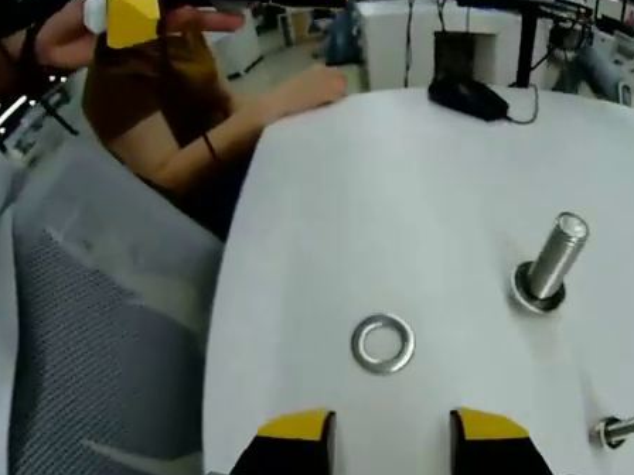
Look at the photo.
In this image, the depth of the spot at pixel (446,298) is roughly 16.5 cm.
The range from the camera to the spot at pixel (510,310) is 14.7 cm.
The spot at pixel (208,470) sits 13.0 cm from the camera.
From the viewpoint of this photo, the spot at pixel (179,451) is 16.3 cm away.
